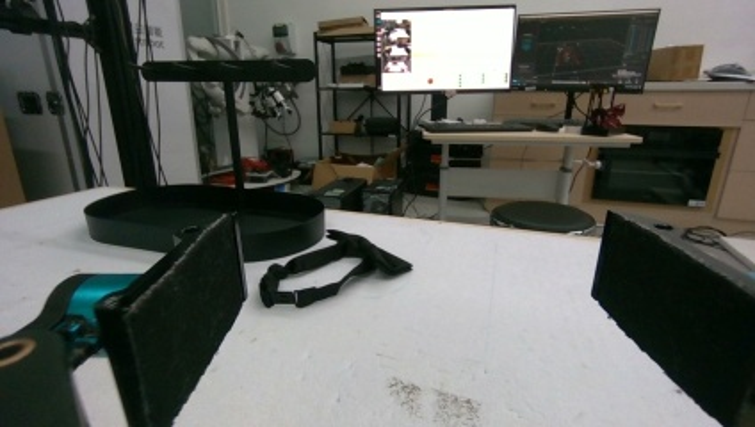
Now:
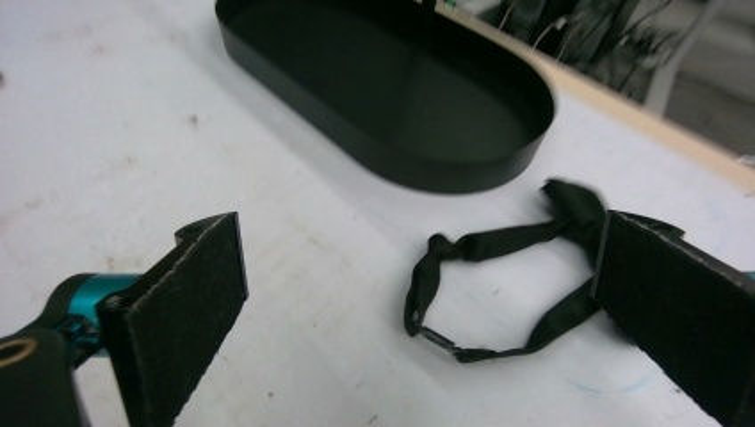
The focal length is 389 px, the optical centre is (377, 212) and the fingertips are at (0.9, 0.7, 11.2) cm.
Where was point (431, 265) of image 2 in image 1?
[272, 275]
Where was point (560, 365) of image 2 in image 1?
[357, 294]
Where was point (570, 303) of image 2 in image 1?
[355, 270]
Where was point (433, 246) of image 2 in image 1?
[271, 269]
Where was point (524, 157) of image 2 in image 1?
[313, 227]
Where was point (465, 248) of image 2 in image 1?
[291, 267]
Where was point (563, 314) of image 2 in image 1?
[352, 273]
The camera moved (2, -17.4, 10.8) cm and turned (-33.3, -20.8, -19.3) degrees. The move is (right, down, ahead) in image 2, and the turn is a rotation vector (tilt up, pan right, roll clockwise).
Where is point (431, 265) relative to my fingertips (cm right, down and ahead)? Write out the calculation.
In image 1: (272, 275)
Lens distortion: small
Corrected for the turn = (272, 275) rotated by (33.3, 20.8, 19.3) degrees = (440, 25)
Shift in y = 25 - 265 = -240 px
Pixels from centre = 25 - 212 = -187 px
Depth = (focal length * move down - pixels from centre * move ahead) / shift = (389 * (-17.4) - (-187) * 10.8) / (-240) = (-6768.6 - (-2019.6)) / (-240) = -4749 / (-240) = 19.8 cm
Right of the camera = (x - centre x) * depth / focal length = (431 - 377) * 19.8 / 389 = 2.7 cm
Down from the camera = (y - centre y) * depth / focal length = (265 - 212) * 19.8 / 389 = 2.7 cm
From the fingertips = (right, down, depth) - fingertips = (2.7, 2.7, 19.8) - (0.9, 0.7, 11.2) = (1.8, 2.0, 8.6) cm
Between the fingers? no
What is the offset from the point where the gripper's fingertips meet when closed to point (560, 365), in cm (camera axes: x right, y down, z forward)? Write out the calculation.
In image 1: (357, 294)
Lens distortion: small
Corrected for the turn = (357, 294) rotated by (33.3, 20.8, 19.3) degrees = (519, 74)
Shift in y = 74 - 365 = -291 px
Pixels from centre = 74 - 212 = -138 px
Depth = (focal length * move down - pixels from centre * move ahead) / shift = (389 * (-17.4) - (-138) * 10.8) / (-291) = (-6768.6 - (-1490.4)) / (-291) = -5278.2 / (-291) = 18.1 cm
Right of the camera = (x - centre x) * depth / focal length = (560 - 377) * 18.1 / 389 = 8.5 cm
Down from the camera = (y - centre y) * depth / focal length = (365 - 212) * 18.1 / 389 = 7.1 cm
From the fingertips = (right, down, depth) - fingertips = (8.5, 7.1, 18.1) - (0.9, 0.7, 11.2) = (7.6, 6.4, 6.9) cm
Between the fingers? no
